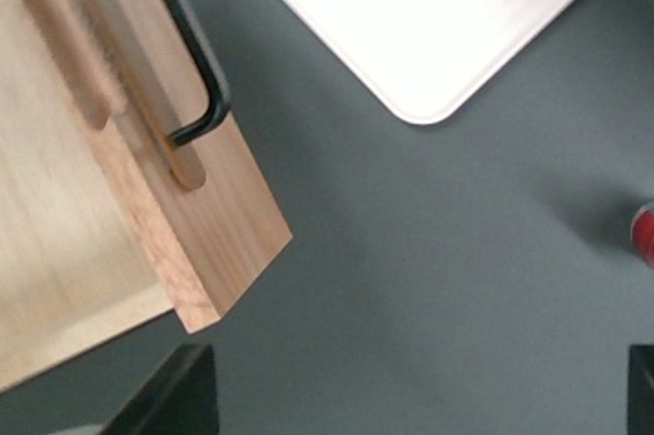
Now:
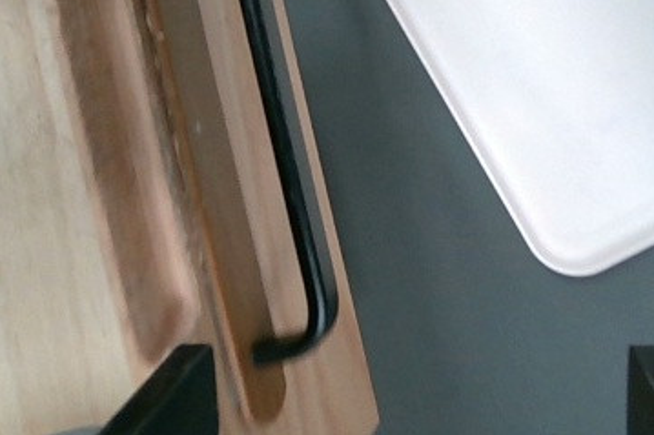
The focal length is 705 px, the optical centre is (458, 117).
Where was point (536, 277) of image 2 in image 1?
[402, 134]
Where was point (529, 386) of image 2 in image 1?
[419, 227]
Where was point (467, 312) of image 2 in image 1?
[353, 180]
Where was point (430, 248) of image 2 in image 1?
[310, 134]
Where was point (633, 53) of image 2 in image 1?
out of view
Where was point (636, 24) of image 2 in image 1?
out of view
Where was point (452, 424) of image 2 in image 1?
[365, 279]
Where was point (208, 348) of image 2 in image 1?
on the gripper
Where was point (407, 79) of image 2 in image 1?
out of view
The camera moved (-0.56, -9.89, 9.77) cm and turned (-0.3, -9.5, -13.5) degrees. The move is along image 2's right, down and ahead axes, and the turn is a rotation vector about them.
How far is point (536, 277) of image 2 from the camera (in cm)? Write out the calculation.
In image 1: (402, 134)
Lens distortion: small
With the camera's turn undone = (402, 134) rotated by (0.3, 9.5, 13.5) degrees = (516, 131)
Shift in y = 131 - 277 = -146 px
Pixels from centre = 131 - 117 = 14 px
Depth = (focal length * move down - pixels from centre * move ahead) / shift = (705 * (-9.89) - 14 * 9.77) / (-146) = (-6972.45 - 136.78) / (-146) = -7109.23 / (-146) = 48.7 cm
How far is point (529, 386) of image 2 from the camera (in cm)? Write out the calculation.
In image 1: (419, 227)
Lens distortion: small
With the camera's turn undone = (419, 227) rotated by (0.3, 9.5, 13.5) degrees = (511, 225)
Shift in y = 225 - 386 = -161 px
Pixels from centre = 225 - 117 = 108 px
Depth = (focal length * move down - pixels from centre * move ahead) / shift = (705 * (-9.89) - 108 * 9.77) / (-161) = (-6972.45 - 1055.16) / (-161) = -8027.61 / (-161) = 49.9 cm
